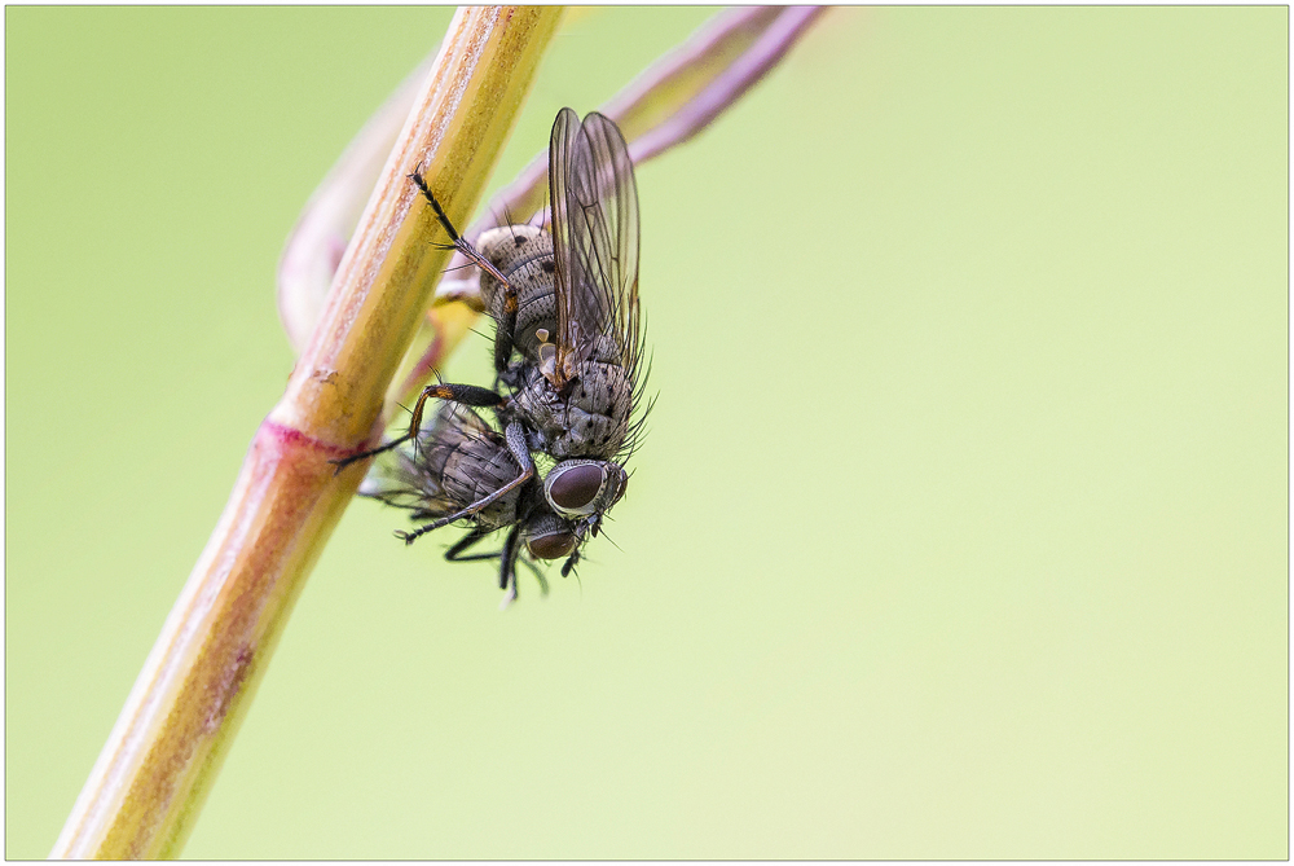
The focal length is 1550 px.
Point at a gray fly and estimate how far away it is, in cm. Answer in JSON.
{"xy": [559, 338], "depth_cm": 3.5}
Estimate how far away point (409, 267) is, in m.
0.03
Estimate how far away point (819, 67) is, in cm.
4.2
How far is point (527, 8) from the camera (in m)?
0.03
